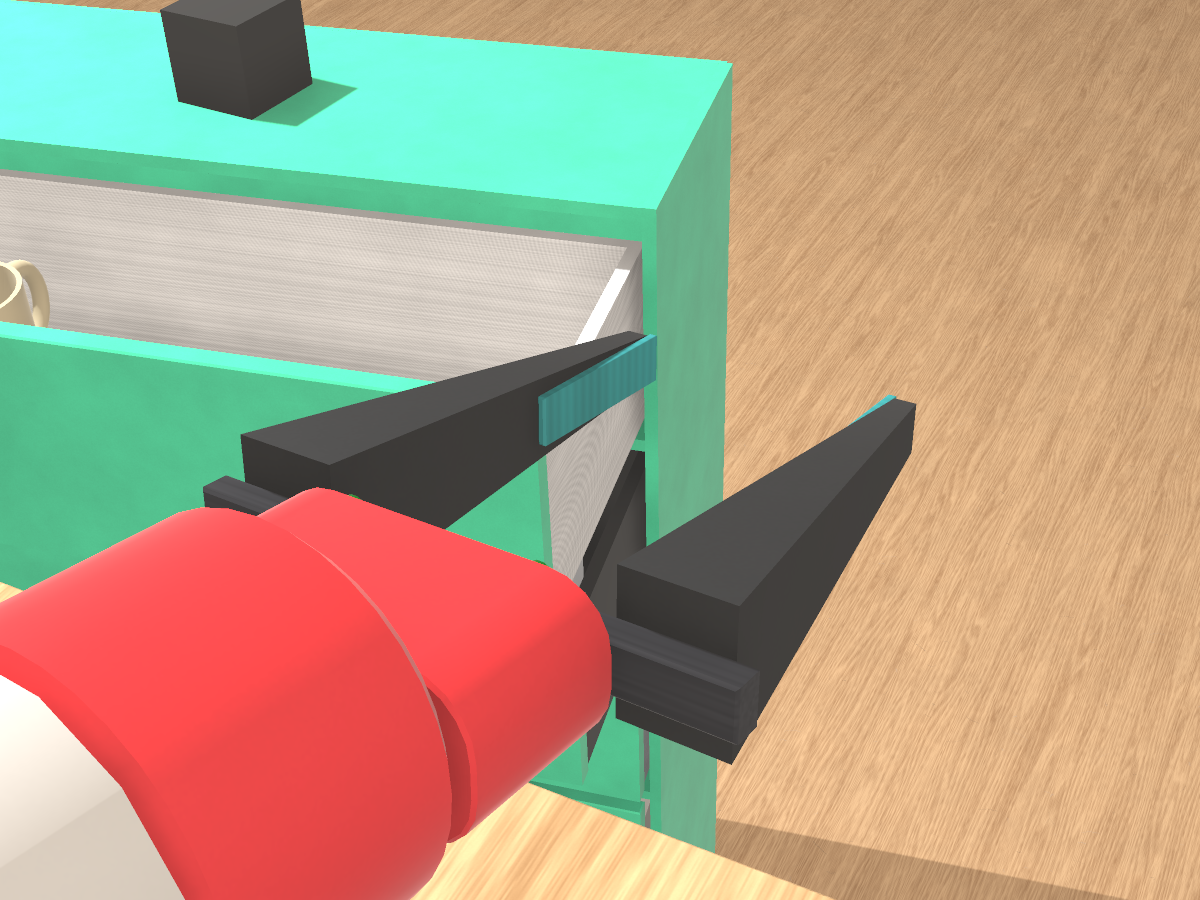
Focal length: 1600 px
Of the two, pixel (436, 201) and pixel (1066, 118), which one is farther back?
pixel (1066, 118)
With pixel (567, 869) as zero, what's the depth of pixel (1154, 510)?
around 118.3 centimeters
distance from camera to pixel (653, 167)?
around 85.6 centimeters
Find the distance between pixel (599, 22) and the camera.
around 297.0 centimeters
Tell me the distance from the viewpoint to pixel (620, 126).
around 89.7 centimeters
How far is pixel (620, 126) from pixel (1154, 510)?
around 110.5 centimeters
